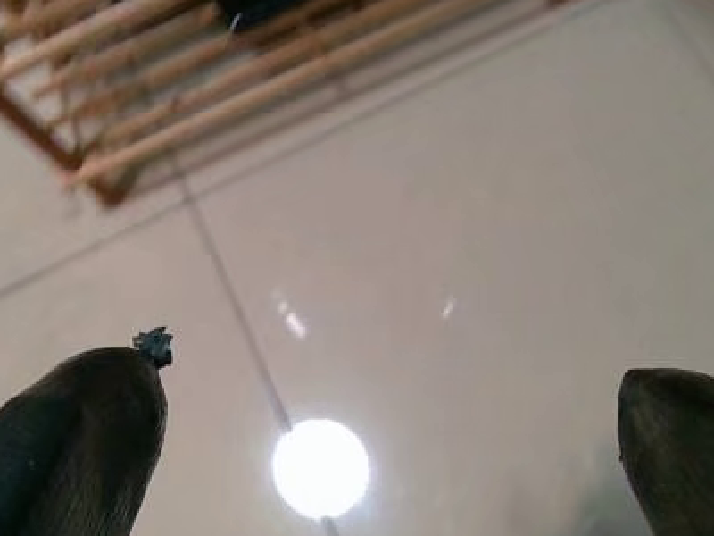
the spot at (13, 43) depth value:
584 millimetres
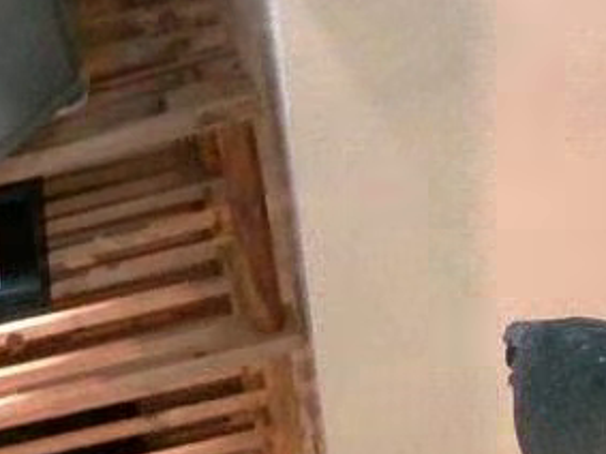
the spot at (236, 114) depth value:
493 millimetres
